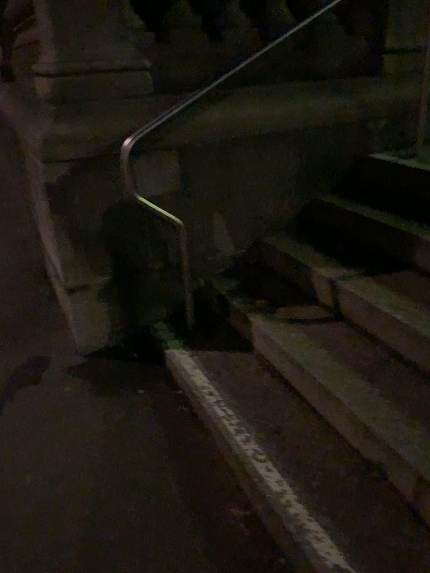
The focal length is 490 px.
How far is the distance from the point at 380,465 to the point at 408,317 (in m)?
0.52

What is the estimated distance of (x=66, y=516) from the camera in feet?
5.14

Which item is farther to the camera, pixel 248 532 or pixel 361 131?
pixel 361 131

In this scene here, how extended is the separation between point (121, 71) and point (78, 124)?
29 cm

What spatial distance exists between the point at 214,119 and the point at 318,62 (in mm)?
688

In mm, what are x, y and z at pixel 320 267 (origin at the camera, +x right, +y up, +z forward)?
(455, 83, 2109)

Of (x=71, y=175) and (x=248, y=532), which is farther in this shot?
(x=71, y=175)

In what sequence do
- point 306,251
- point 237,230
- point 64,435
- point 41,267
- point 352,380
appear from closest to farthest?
point 352,380 < point 64,435 < point 306,251 < point 237,230 < point 41,267

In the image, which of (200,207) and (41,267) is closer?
(200,207)

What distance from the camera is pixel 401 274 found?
6.62ft

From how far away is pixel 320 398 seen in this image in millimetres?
1674

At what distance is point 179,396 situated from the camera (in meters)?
2.02

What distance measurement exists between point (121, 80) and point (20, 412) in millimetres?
1421

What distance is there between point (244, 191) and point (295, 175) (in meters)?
0.31

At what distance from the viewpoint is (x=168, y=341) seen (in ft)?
7.35

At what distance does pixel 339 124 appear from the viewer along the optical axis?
8.08 feet

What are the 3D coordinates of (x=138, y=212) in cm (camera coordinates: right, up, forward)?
(-34, 33, 214)

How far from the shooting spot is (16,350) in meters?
2.35

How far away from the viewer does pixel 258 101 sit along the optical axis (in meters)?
2.28

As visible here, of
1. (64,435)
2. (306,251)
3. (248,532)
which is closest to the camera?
(248,532)

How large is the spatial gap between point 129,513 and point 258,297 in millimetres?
1075

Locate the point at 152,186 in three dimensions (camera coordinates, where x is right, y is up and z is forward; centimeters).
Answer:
(-28, 44, 214)

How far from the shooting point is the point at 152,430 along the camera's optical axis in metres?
1.87
